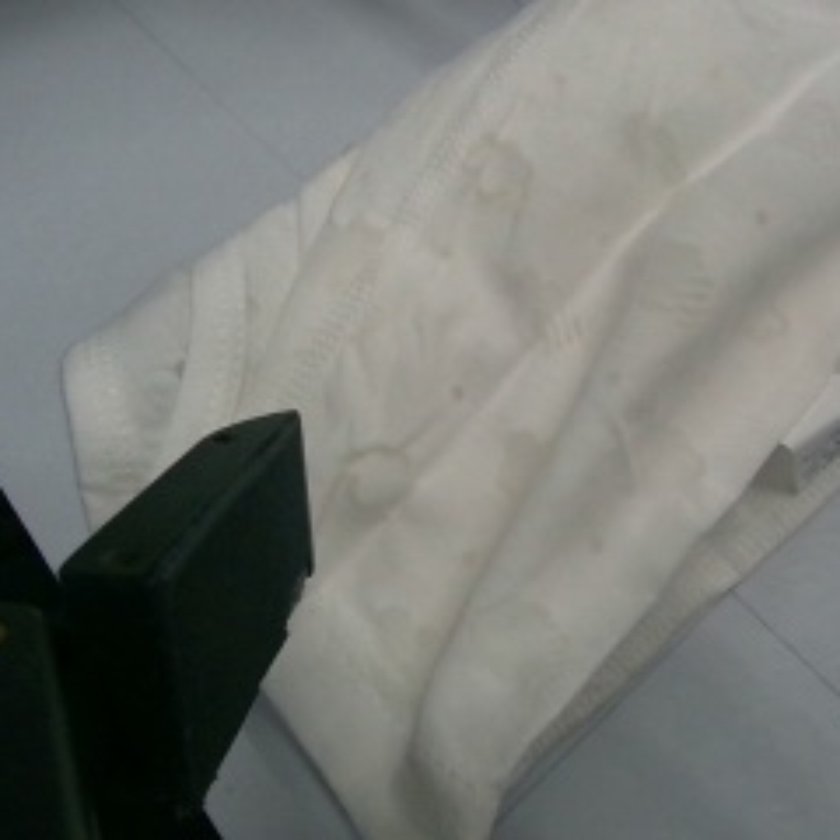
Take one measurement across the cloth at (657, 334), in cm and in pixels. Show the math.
Real size ≈ 12.5 cm
Opposite edges: (418, 92), (822, 500)
Size in pixels = √((822 - 418)² + (500 - 92)²) = 574 px
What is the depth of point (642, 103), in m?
0.154
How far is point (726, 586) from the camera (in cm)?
16.0
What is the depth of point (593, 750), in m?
0.151
